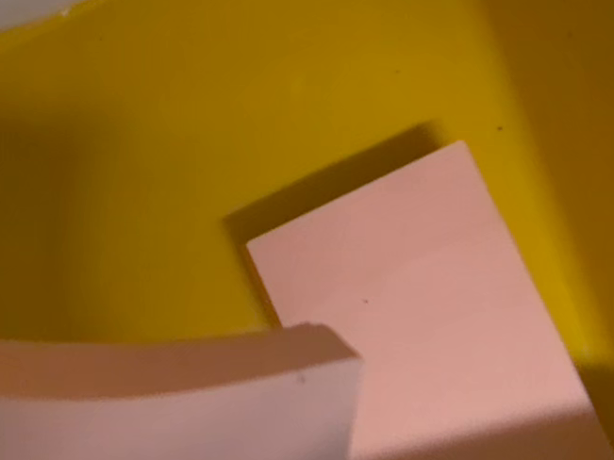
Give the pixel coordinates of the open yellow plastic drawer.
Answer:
[596, 91]

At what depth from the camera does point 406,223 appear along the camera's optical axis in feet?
0.549

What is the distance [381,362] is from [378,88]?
0.204 feet

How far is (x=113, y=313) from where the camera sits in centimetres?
15.6

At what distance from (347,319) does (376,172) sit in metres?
0.035

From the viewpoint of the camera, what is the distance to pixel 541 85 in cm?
16.8

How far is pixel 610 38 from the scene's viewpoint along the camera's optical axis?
145 mm

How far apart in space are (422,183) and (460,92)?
2.4 cm

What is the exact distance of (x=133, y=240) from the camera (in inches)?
6.22

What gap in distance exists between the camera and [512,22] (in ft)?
0.557

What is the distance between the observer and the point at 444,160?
170 millimetres

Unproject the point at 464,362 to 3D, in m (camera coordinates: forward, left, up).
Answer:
(0.169, -0.033, -0.029)

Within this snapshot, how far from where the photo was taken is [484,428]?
16.8cm

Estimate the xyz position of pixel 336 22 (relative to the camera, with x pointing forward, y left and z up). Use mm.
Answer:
(173, -5, 48)
